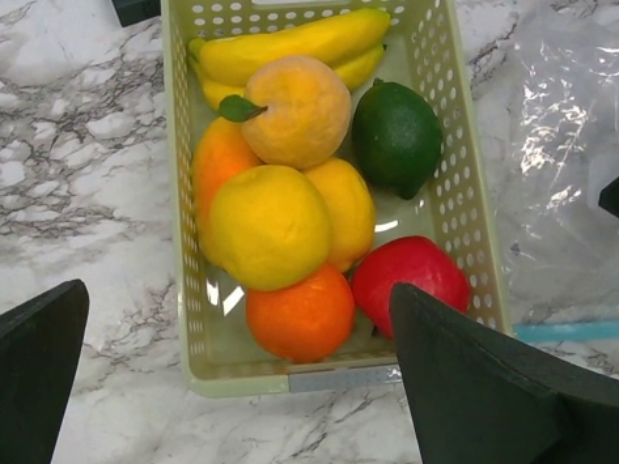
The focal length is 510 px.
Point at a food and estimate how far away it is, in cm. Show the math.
Location: (301, 323)
Opposite edges: (253, 335), (352, 302)
Span in pixels = √((352 - 253)² + (335 - 302)²) = 104 px
True span ≈ 7.0 cm
Distance = focal length · true span / span in pixels = 510 · 7.0 / 104 = 34.3 cm
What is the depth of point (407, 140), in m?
0.36
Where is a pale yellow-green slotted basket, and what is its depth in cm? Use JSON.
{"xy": [208, 3], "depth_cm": 38.9}
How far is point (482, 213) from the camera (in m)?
0.34
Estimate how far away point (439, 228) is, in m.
0.41
